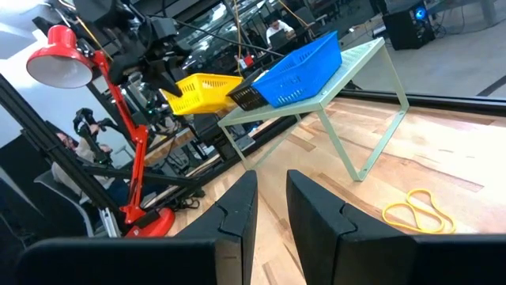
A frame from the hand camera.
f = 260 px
Query: What's the planar correction from the current tool axis to the blue bin at column 296, row 79?
A) right 0.054 meters; up 0.006 meters
B) left 0.054 meters; up 0.006 meters
Result: A)
Query: Looking down the gripper's axis, how far ahead of the tips is the blue bin at column 296, row 79?
A) 0.312 meters
B) 0.188 meters
Result: A)
Query: In the left-right direction, how far is the yellow bin at column 206, row 88 from the fingers?
A) left 0.103 meters
B) right 0.103 meters
Result: A)
Query: Suppose you drive the end effector forward by 0.9 meters. Would you still come up short of the yellow bin at column 206, row 88?
A) No
B) Yes
Result: A)
